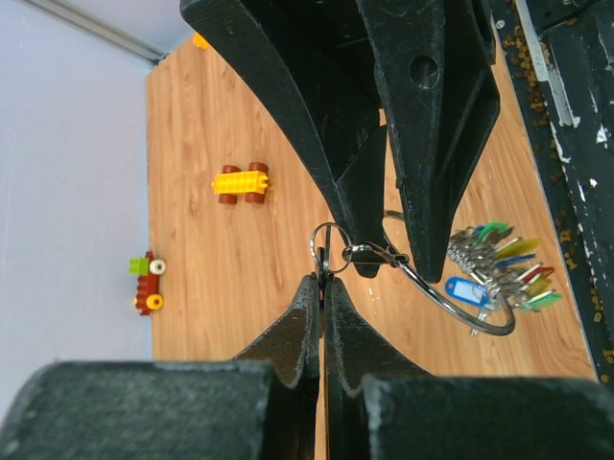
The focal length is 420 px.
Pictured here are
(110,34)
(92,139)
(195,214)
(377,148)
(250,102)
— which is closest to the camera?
(377,148)

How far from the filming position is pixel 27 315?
2.197 feet

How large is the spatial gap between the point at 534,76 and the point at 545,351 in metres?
0.277

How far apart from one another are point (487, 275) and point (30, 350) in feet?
2.332

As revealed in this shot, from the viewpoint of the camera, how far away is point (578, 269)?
372mm

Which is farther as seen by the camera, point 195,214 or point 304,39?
point 195,214

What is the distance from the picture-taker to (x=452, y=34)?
0.429ft

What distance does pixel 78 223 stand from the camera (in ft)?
2.508

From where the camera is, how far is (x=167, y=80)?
88.8cm

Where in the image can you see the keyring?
[489, 330]

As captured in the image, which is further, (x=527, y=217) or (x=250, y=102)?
(x=250, y=102)

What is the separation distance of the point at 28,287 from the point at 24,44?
0.445 m

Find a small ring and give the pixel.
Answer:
(315, 241)

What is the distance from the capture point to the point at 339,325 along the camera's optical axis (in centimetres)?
9.6

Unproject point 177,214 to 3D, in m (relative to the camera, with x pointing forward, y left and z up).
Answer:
(0.794, 0.242, 0.030)

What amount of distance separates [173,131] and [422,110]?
31.51 inches

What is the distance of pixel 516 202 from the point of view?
0.410 meters

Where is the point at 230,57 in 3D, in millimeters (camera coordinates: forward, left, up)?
(136, 25, 56)

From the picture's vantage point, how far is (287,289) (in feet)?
1.939
